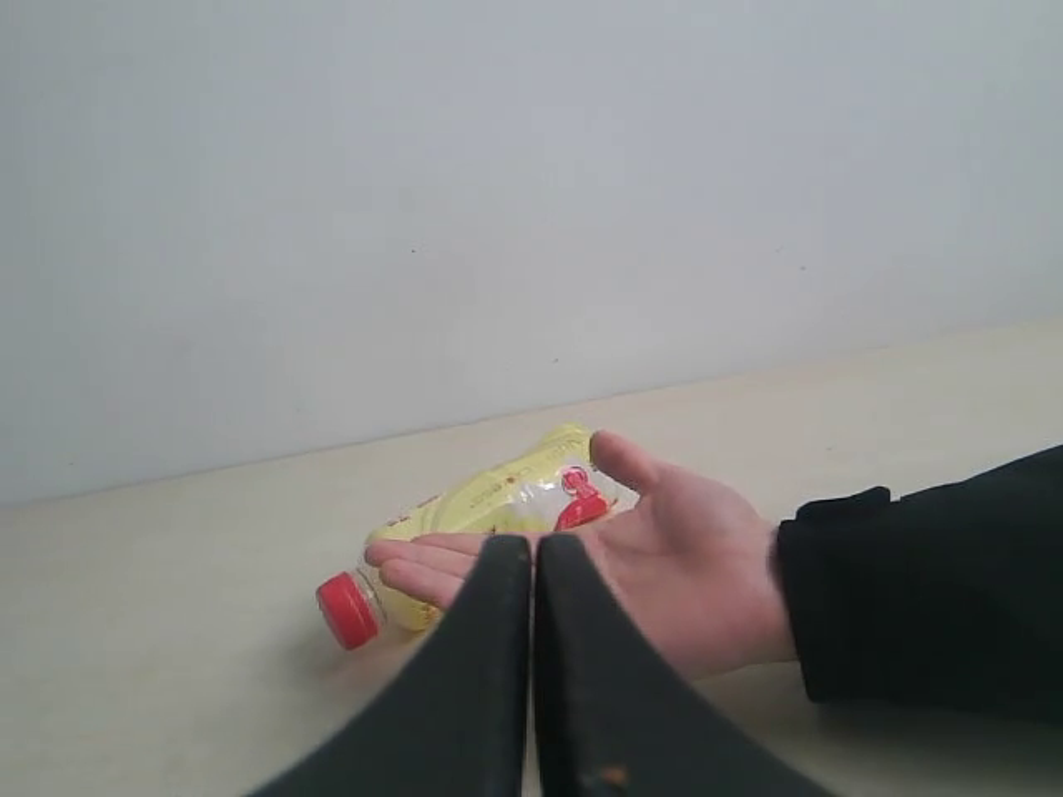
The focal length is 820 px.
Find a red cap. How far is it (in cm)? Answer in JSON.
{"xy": [344, 606], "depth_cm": 43.2}
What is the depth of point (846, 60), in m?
0.57
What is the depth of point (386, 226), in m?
0.65
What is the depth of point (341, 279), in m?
0.67
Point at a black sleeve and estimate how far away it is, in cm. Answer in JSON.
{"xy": [924, 596], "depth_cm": 25.6}
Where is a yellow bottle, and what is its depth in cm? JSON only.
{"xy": [548, 490], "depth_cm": 47.9}
